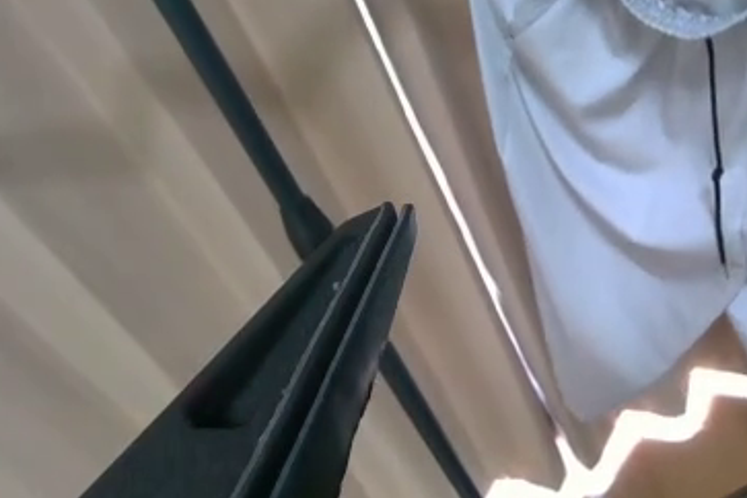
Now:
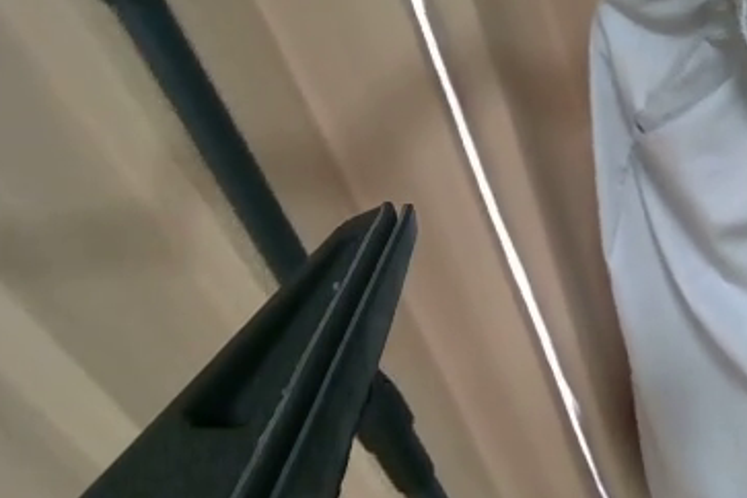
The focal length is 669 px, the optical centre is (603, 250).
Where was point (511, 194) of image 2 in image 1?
[422, 108]
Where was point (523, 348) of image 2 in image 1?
[449, 249]
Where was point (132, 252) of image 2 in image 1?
[103, 166]
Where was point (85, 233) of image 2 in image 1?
[61, 150]
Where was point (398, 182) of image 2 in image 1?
[324, 99]
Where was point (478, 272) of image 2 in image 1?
[401, 179]
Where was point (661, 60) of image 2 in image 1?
out of view
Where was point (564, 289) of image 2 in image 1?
[478, 193]
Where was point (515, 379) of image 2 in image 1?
[445, 279]
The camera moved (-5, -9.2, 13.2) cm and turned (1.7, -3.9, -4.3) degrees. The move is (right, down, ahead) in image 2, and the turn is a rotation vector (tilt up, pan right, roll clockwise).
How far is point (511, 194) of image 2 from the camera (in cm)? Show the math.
In image 1: (422, 108)
Lens distortion: small
Corrected for the turn = (422, 108) rotated by (-1.7, 3.9, 4.3) degrees = (481, 119)
Parallax in y = 119 - 194 = -75 px
Pixels from centre = 119 - 250 = -131 px
Depth = (focal length * move down - pixels from centre * move ahead) / parallax = (669 * (-9.2) - (-131) * 13.2) / (-75) = (-6154.8 - (-1729.2)) / (-75) = -4425.6 / (-75) = 59.0 cm
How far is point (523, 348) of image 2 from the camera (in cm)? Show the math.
In image 1: (449, 249)
Lens distortion: small
Corrected for the turn = (449, 249) rotated by (-1.7, 3.9, 4.3) degrees = (496, 259)
Parallax in y = 259 - 348 = -89 px
Pixels from centre = 259 - 250 = 9 px
Depth = (focal length * move down - pixels from centre * move ahead) / parallax = (669 * (-9.2) - 9 * 13.2) / (-89) = (-6154.8 - 118.8) / (-89) = -6273.6 / (-89) = 70.5 cm
